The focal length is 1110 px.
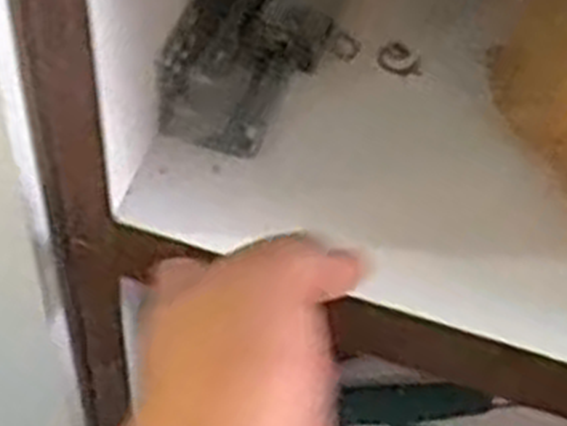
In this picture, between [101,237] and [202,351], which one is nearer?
[202,351]

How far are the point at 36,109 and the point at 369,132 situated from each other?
0.505 feet

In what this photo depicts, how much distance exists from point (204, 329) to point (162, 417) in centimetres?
2.9

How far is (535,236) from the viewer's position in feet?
1.507

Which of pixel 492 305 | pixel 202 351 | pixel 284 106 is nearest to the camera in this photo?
pixel 202 351

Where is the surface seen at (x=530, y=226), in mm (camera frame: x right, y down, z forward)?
(101, 6, 462)

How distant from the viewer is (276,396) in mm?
315

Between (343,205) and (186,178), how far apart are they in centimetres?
6.7

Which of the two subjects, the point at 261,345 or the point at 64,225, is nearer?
the point at 261,345

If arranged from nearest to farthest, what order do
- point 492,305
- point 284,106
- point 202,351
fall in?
point 202,351, point 492,305, point 284,106

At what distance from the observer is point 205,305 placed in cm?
32.4

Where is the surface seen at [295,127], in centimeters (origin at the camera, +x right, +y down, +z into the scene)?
(0.5, -3.7, 48.4)

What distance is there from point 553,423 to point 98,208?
322mm

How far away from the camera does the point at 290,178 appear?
47.0cm

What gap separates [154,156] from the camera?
1.529ft

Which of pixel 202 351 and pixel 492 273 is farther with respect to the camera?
pixel 492 273

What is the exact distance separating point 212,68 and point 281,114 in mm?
37

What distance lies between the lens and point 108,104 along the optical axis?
1.315ft

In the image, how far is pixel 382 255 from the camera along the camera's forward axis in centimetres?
45.4

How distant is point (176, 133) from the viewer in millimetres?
474

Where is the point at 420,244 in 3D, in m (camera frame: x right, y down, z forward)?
(0.056, 0.013, 0.459)

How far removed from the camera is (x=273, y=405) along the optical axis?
0.313m

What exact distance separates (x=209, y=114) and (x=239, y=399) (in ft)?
0.645
